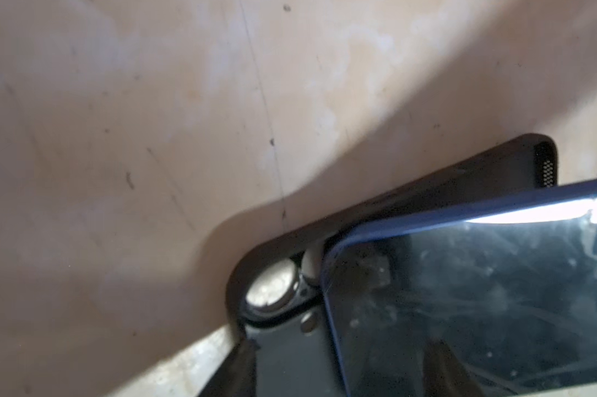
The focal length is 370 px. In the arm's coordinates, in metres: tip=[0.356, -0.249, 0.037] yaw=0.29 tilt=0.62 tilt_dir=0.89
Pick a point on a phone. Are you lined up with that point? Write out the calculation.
Phone: at (537, 276)
Spot straight below the gripper: (297, 319)
Gap right in the image ≈ 0.060 m
Gap up in the image ≈ 0.015 m
Image right, in the arm's axes = (cos(yaw), sin(yaw)) = (cos(0.29), sin(0.29)) = (0.958, 0.286)
Image up, in the arm's axes = (-sin(yaw), cos(yaw)) = (-0.286, 0.958)
Move = gap right × image right + gap up × image up = 0.060 × (0.958, 0.286) + 0.015 × (-0.286, 0.958) = (0.053, 0.032) m
Target = tip + move = (0.356, -0.249) + (0.053, 0.032) = (0.409, -0.217) m
Length of the move = √(0.053² + 0.032²) = 0.062 m
Lined up (within 0.02 m)? 0.062 ≥ 0.02, so no
